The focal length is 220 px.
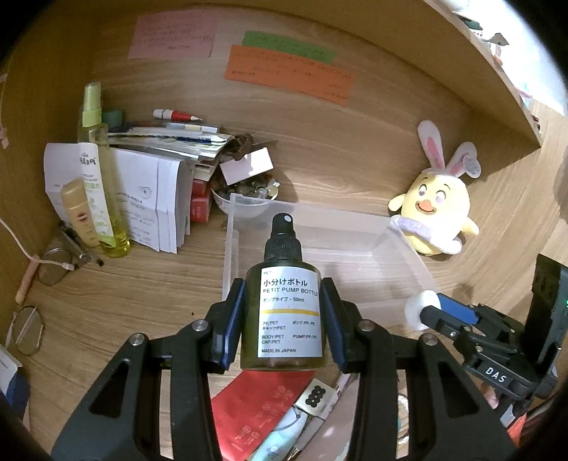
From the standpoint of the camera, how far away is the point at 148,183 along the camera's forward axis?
20.2 centimetres

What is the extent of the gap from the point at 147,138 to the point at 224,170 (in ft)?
0.395

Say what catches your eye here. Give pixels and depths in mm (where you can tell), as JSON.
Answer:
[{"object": "dark pump bottle", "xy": [284, 304], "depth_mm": 86}, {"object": "tall yellow spray bottle", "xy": [101, 177], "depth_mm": 164}, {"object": "clear plastic bin", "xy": [390, 255]}]

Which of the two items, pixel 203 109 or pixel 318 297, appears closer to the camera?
pixel 318 297

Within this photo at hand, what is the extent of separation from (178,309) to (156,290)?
3.7cm

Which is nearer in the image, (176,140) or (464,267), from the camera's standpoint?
(176,140)

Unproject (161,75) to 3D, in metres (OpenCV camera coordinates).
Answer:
(-0.195, -0.246, 0.243)

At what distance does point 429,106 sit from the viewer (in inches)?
12.77

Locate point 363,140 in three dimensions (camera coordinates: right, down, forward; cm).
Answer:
(15.1, -16.9, 37.1)

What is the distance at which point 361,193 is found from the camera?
1.463 feet

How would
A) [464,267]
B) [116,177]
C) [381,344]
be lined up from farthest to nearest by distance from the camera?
[464,267]
[116,177]
[381,344]

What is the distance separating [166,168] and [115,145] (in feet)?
0.298

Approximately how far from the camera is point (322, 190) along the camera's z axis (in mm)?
430

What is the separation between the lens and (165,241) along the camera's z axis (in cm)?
25.0

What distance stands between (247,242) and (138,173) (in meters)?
0.178

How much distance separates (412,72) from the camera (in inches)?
11.01

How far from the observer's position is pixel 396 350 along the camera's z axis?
0.214 feet

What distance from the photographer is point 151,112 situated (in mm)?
276
